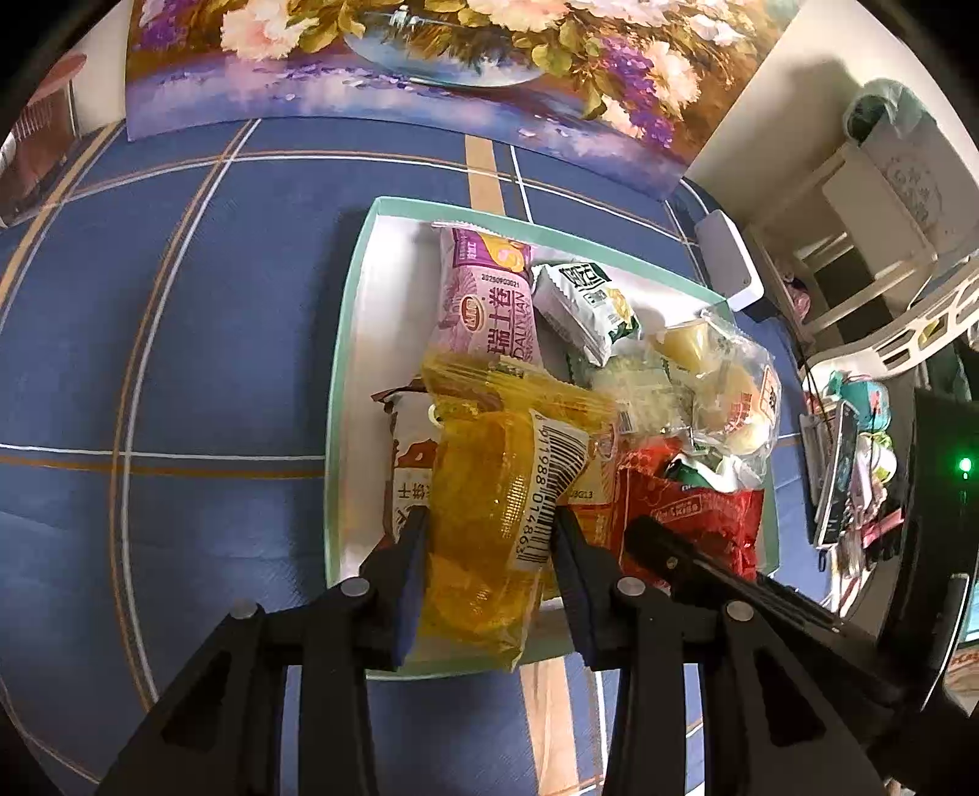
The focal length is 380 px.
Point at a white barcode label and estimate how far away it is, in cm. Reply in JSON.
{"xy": [558, 443], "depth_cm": 11.2}
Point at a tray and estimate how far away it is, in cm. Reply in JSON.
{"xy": [392, 280], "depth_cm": 19.2}
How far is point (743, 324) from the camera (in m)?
0.330
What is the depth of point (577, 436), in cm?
12.0
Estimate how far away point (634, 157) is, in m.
0.296
